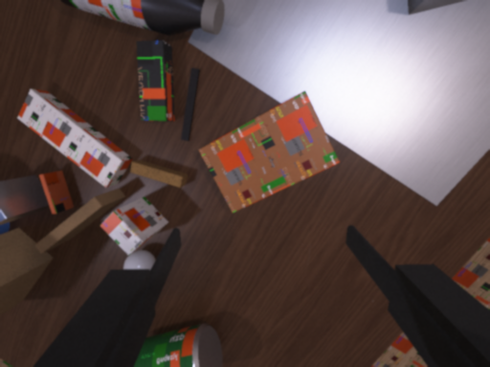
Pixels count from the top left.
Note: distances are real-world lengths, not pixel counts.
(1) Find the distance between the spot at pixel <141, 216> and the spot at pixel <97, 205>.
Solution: 5.1 cm
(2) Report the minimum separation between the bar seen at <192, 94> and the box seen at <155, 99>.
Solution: 1.2 cm
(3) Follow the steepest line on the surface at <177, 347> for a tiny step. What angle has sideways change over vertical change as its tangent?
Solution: 26 degrees
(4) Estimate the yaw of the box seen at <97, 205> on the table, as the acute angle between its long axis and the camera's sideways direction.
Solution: 36 degrees
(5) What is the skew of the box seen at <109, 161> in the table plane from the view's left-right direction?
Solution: 37 degrees
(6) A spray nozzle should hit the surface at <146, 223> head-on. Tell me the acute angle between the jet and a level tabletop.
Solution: 0 degrees
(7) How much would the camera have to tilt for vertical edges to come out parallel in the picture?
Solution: 75 degrees
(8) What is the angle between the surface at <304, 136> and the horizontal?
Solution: 0 degrees
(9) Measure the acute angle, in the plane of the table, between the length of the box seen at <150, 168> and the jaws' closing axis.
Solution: 16 degrees
